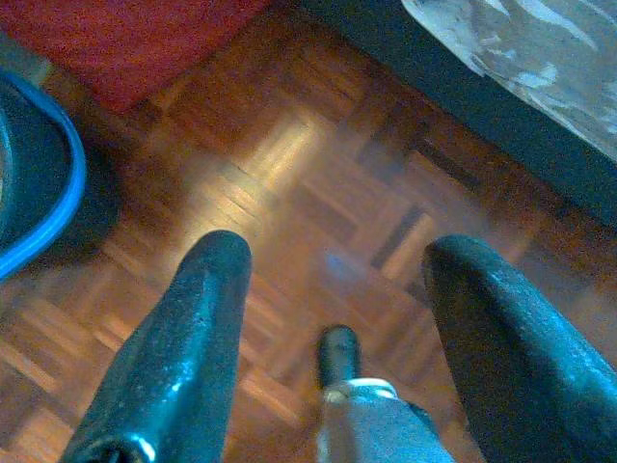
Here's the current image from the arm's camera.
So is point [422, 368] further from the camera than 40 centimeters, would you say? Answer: yes
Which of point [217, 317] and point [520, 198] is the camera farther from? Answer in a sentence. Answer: That's point [520, 198].
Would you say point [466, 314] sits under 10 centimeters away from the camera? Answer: yes
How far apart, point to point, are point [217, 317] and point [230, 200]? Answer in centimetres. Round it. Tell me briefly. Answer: Roughly 61 centimeters.
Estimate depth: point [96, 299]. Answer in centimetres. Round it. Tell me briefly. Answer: 66 centimeters.
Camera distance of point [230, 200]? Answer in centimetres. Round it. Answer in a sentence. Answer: I'd estimate 66 centimeters.
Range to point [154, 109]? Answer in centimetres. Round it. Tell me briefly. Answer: Depth: 66 centimeters.
